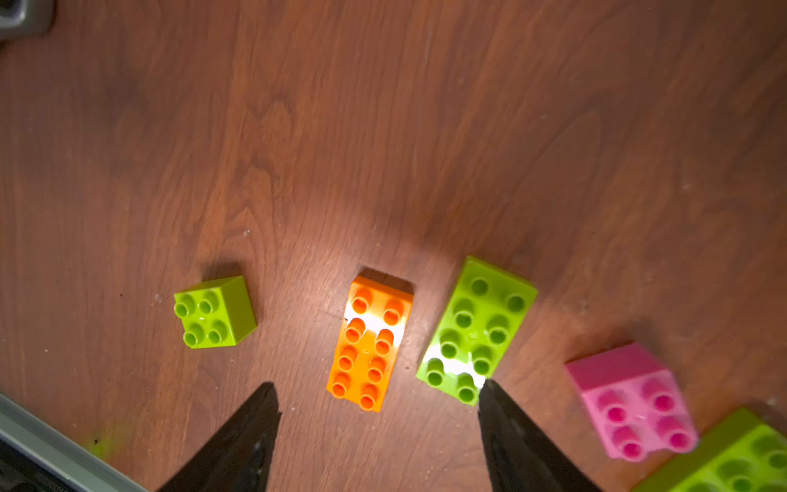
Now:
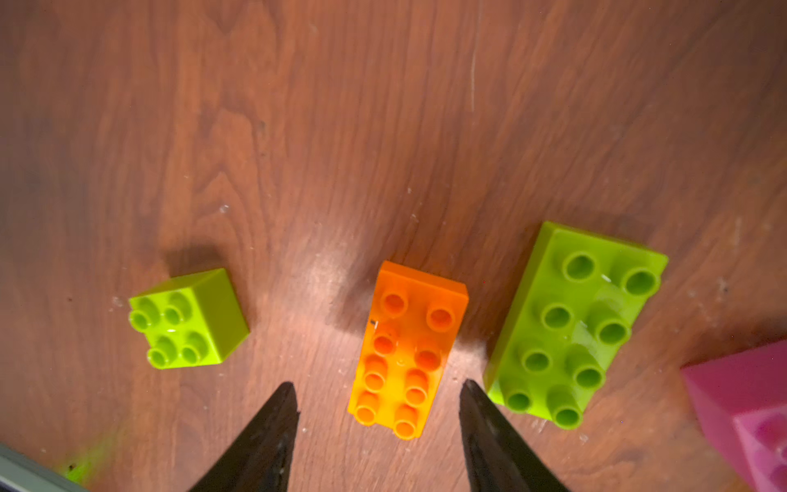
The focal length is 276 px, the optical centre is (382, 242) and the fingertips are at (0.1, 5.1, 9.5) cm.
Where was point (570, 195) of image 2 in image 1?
[480, 236]
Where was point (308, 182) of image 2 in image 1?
[306, 218]
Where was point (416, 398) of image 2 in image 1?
[374, 377]
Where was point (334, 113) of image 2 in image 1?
[326, 174]
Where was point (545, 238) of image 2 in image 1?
[463, 266]
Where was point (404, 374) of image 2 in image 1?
[367, 359]
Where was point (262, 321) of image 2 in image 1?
[267, 317]
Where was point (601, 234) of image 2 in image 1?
[496, 266]
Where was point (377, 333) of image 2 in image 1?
[348, 327]
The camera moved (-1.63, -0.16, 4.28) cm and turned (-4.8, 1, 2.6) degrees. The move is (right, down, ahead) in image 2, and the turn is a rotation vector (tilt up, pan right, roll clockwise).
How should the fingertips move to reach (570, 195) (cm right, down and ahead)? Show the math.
Match in image 1: (480, 236)
Lens distortion: small
Without the rotation = (480, 236) rotated by (4.8, -1, -2.6) degrees = (474, 209)
Parallax in x = 474 - 570 = -96 px
Pixels from centre = 474 - 382 = 92 px
Depth = (focal length · move right - pixels from centre · move ahead) / parallax = (276 · (-1.63) - 92 · 4.28) / (-96) = (-449.88 - 393.76) / (-96) = -843.64 / (-96) = 8.8 cm
Right of the camera = (x - centre x) · depth / focal length = (570 - 382) · 8.8 / 276 = 6.0 cm
Down from the camera = (y - centre y) · depth / focal length = (195 - 242) · 8.8 / 276 = -1.5 cm
Offset = (right, down, depth) - fingertips = (6.0, -1.5, 8.8) - (0.1, 5.1, 9.5) = (5.9, -6.6, -0.7) cm
If I closed now, would that point be between the fingertips? no
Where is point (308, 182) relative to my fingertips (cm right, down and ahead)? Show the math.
Match in image 1: (306, 218)
Lens distortion: small, but non-square pixels can throw off triangulation
Depth by eye ≈ 10.2 cm
Right of the camera = (x - centre x) · depth / focal length = (308 - 382) · 10.2 / 276 = -2.7 cm
Down from the camera = (y - centre y) · depth / focal length = (182 - 242) · 10.2 / 276 = -2.2 cm
Offset = (right, down, depth) - fingertips = (-2.7, -2.2, 10.2) - (0.1, 5.1, 9.5) = (-2.8, -7.3, 0.7) cm
If I closed now, would that point be between the fingertips? no
